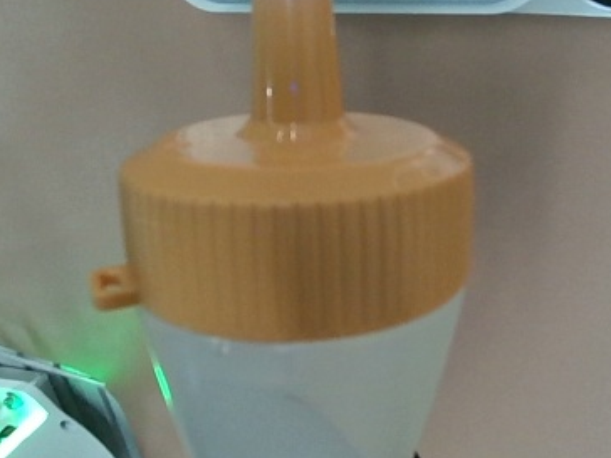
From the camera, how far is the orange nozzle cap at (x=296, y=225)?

8.0 centimetres

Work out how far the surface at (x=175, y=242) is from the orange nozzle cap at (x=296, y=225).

1.6 centimetres

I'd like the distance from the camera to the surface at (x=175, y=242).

8.4 centimetres

